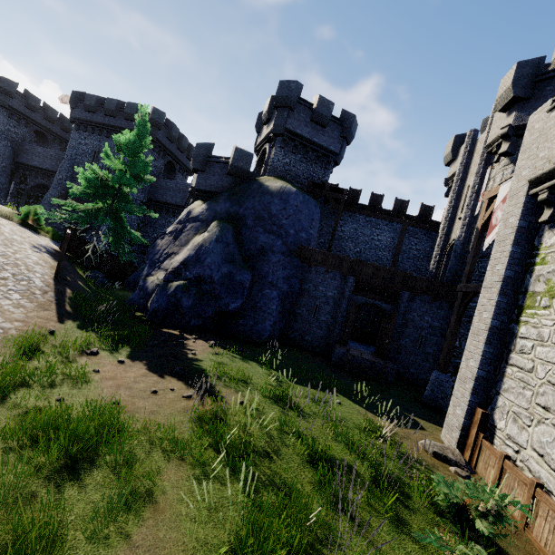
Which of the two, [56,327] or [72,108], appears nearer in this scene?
[56,327]

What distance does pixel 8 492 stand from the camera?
3.62 metres

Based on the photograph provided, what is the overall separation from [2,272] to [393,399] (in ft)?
51.7

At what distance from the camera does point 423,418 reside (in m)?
10.8

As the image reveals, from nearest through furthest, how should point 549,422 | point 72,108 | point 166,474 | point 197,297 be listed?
point 166,474 → point 549,422 → point 197,297 → point 72,108

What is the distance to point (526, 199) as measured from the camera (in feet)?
28.0

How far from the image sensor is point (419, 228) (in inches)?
912

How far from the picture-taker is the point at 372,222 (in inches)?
933

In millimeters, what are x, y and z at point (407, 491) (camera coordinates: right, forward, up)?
(2726, 6160, -4465)

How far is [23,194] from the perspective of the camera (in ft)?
120

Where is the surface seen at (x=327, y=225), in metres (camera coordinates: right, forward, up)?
(4.19, 24.18, 4.37)

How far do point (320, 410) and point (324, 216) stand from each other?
713 inches

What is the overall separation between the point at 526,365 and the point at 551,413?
1348 mm

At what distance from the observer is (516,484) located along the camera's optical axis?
21.5ft

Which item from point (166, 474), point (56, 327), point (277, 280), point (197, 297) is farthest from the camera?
point (277, 280)

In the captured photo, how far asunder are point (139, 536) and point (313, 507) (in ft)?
9.40

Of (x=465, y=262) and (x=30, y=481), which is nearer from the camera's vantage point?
(x=30, y=481)

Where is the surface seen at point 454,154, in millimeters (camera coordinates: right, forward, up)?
(13060, 21444, 9077)

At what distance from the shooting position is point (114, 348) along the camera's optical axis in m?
9.27

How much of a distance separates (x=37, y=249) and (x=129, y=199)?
5.90 m

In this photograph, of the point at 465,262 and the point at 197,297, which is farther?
the point at 465,262

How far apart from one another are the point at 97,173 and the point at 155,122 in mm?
17062

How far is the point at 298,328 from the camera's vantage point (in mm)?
17190
